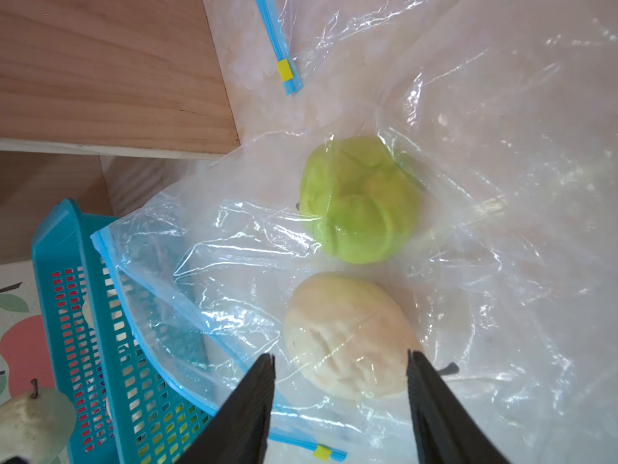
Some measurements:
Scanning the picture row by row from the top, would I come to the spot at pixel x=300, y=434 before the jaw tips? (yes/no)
No.

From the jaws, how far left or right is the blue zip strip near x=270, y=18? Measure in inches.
Best guess: 2.1 inches left.

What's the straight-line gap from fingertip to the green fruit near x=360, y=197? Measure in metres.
0.071 metres.

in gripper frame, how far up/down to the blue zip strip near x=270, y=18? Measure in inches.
You'd move 4.8 inches up.

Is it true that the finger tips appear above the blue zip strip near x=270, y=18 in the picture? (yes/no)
No.

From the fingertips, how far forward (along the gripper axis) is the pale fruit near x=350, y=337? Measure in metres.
0.040 metres along the approach axis.

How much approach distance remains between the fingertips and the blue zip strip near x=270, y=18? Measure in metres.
Around 0.179 metres forward.

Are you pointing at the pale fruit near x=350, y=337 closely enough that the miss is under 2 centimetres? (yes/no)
no

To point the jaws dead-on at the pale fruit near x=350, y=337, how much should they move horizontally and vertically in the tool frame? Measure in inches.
The gripper should go 0.2 inches right and 1.2 inches down.

